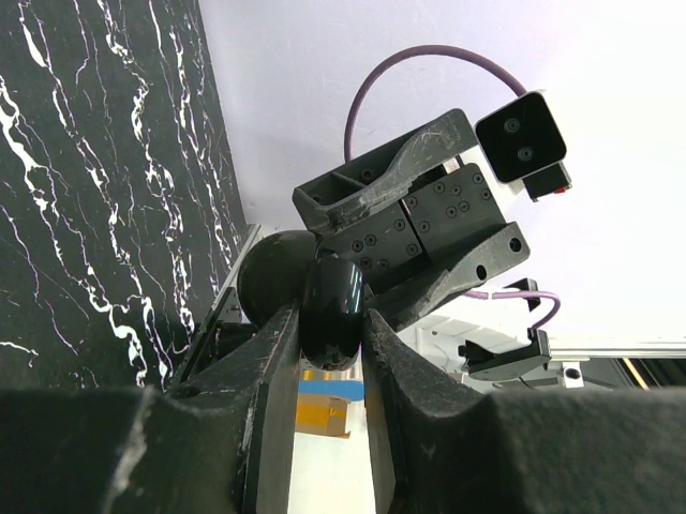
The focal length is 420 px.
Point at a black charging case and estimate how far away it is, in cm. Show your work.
Location: (330, 305)
Edge pixels: (326, 370), (336, 257)
Apparent size = √((336 - 326)² + (370 - 257)²) = 113 px
Physical size ≈ 3.9 cm
Depth = focal length × physical size / apparent size = 420 × 3.9 / 113 = 14.5 cm
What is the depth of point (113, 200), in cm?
37.8
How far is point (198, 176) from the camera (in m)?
0.563
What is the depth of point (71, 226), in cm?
32.5
